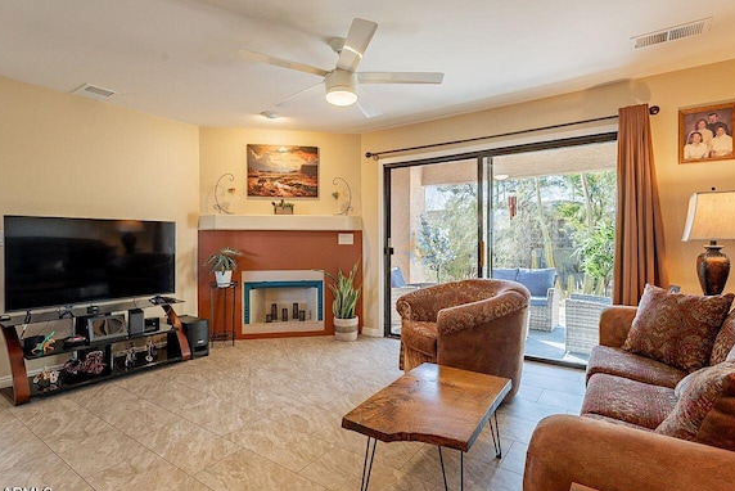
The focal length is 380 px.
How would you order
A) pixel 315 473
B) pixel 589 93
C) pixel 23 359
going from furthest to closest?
pixel 589 93
pixel 23 359
pixel 315 473

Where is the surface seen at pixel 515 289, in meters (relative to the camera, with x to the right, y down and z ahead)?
(1.13, 0.34, 2.86)

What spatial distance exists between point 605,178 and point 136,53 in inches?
158

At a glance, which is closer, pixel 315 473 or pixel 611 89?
pixel 315 473

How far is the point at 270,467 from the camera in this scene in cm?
202

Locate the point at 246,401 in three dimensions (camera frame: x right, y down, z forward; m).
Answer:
(-0.91, 1.17, 2.85)

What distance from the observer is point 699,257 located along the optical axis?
2621 millimetres

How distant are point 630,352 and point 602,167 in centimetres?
191

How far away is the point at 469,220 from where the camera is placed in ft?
13.7

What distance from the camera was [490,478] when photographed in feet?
6.29

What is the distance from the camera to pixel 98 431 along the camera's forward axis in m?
2.43

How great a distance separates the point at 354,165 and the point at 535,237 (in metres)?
2.35

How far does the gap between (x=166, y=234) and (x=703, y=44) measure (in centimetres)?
474

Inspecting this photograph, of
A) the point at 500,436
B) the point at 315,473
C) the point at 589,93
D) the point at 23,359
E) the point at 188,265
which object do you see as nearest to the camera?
the point at 315,473

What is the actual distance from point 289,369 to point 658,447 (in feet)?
9.96

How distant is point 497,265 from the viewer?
4.01m

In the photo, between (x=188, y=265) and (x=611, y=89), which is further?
(x=188, y=265)

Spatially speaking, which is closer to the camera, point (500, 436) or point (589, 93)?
point (500, 436)

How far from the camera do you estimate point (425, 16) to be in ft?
7.55

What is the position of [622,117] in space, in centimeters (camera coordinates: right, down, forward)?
(212, -106, 310)

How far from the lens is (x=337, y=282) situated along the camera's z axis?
15.6 feet

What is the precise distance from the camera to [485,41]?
8.55 ft

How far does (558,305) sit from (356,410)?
294 cm
